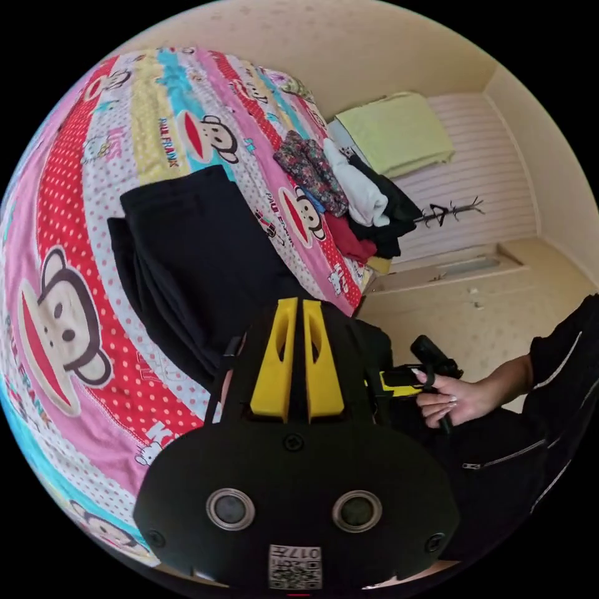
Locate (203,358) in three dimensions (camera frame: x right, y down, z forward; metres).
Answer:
(-0.134, 0.071, 0.213)

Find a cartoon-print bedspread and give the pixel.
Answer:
(68, 206)

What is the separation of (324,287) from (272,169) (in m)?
0.367

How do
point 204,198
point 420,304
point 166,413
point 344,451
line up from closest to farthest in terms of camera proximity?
1. point 344,451
2. point 166,413
3. point 204,198
4. point 420,304

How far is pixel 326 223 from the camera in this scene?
22.72 inches

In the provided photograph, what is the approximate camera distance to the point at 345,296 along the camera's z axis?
1.861 ft

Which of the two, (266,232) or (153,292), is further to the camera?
(266,232)

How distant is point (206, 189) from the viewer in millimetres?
238

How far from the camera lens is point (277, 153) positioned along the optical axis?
1.248 feet

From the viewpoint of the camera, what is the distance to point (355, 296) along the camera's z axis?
0.608m

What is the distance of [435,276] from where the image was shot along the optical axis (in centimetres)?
167.2

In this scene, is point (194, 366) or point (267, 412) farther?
point (194, 366)

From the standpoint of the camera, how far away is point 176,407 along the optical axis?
185 millimetres

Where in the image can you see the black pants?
[187,262]

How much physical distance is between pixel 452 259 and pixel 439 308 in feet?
3.866

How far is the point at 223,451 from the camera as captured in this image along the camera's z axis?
0.041m

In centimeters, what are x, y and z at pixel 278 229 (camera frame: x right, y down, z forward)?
(-5.6, -18.4, 40.0)

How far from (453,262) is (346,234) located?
85.74 inches

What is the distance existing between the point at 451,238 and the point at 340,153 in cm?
225.1
